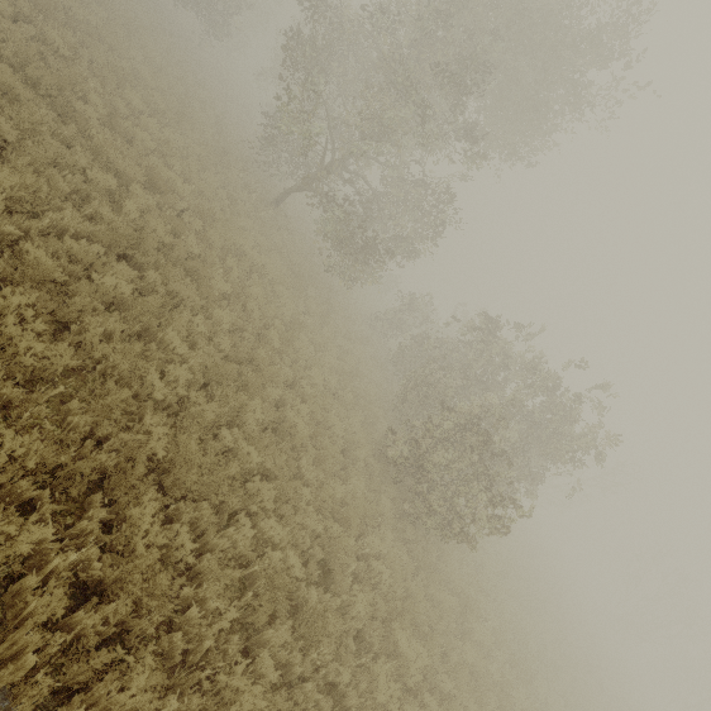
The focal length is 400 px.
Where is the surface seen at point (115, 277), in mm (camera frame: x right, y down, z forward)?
(-3985, -1296, 6678)

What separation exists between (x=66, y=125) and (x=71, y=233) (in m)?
2.95

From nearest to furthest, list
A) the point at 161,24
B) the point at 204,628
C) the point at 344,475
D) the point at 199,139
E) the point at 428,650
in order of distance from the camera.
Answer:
the point at 204,628 < the point at 428,650 < the point at 344,475 < the point at 199,139 < the point at 161,24

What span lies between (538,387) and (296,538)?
36.8 ft

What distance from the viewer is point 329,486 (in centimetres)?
895

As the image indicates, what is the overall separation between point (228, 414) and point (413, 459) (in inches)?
267

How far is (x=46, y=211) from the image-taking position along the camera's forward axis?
651 centimetres

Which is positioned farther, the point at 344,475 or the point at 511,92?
the point at 511,92

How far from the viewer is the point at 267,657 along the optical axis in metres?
5.00

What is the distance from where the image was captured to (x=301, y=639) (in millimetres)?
5944

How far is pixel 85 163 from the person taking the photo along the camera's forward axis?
7757 mm

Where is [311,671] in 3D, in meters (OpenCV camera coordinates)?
(-0.59, 4.26, 5.57)

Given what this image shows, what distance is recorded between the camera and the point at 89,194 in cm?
767

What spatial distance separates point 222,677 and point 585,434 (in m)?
14.8

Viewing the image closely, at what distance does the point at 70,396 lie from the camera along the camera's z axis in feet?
16.7

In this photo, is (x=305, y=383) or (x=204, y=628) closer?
(x=204, y=628)

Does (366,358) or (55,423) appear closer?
(55,423)

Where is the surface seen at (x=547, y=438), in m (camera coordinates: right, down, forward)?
(7.28, 3.14, 15.49)

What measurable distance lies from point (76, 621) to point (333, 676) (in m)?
3.89

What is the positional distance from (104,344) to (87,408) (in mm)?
965

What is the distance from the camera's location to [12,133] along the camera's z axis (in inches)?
246

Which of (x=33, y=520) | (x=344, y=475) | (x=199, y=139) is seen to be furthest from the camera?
(x=199, y=139)
